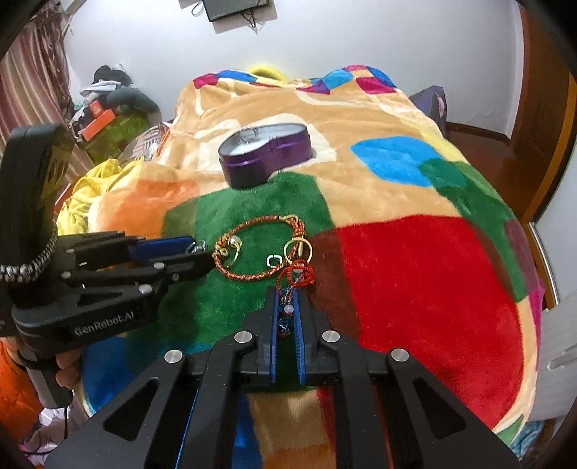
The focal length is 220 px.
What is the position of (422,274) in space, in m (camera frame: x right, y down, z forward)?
(0.084, 0.021, 0.112)

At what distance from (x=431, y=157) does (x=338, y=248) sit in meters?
0.165

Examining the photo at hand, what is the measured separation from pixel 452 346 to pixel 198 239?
19.7cm

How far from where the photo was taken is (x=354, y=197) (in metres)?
0.156

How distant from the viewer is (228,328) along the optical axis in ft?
0.390

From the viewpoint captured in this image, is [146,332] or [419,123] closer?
[146,332]

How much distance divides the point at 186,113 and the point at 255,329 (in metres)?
0.716

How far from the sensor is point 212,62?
3.679ft

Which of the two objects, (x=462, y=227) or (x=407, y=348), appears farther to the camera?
(x=462, y=227)

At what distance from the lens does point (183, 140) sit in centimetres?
32.5

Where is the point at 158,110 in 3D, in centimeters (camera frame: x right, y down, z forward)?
(-102.0, -106.8, 142.1)

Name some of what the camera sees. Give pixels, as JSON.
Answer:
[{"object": "red beaded cord charm", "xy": [293, 283]}, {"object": "small silver ring", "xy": [274, 261]}, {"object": "gold key ring", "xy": [298, 249]}]

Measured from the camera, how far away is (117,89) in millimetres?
1045

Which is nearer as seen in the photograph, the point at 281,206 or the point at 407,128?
the point at 281,206

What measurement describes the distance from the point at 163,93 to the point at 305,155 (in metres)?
1.789

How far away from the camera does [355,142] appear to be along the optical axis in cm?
23.1

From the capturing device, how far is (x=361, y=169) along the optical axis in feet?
0.629

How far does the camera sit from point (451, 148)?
0.216m
